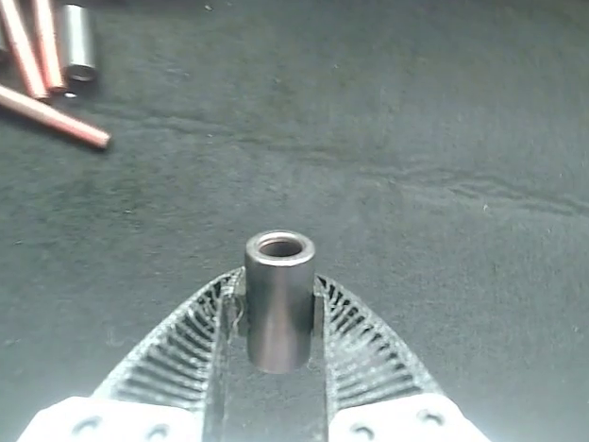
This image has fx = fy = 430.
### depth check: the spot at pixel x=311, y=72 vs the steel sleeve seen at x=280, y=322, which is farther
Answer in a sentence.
Depth comparison of the spot at pixel x=311, y=72 and the steel sleeve seen at x=280, y=322: the farther is the spot at pixel x=311, y=72.

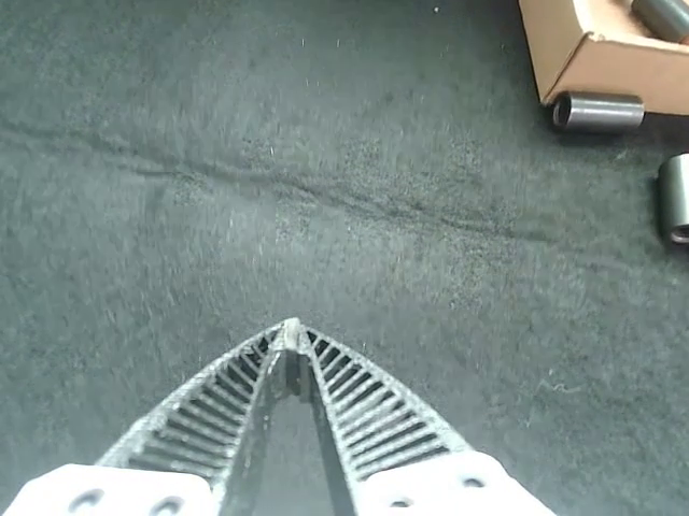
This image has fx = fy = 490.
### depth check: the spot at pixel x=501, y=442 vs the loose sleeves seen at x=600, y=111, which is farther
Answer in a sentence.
Depth comparison of the spot at pixel x=501, y=442 and the loose sleeves seen at x=600, y=111: the farther is the loose sleeves seen at x=600, y=111.

